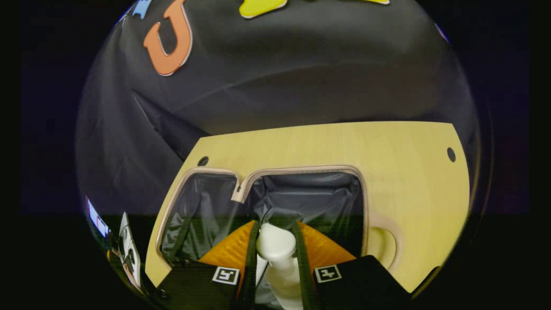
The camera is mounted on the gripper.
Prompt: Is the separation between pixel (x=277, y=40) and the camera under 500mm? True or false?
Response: true

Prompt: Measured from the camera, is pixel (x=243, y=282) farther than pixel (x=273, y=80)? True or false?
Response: false

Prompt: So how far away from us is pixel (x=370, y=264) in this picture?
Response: approx. 58mm

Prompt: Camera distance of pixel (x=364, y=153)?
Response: approx. 347mm

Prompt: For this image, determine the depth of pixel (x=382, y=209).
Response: approx. 256mm

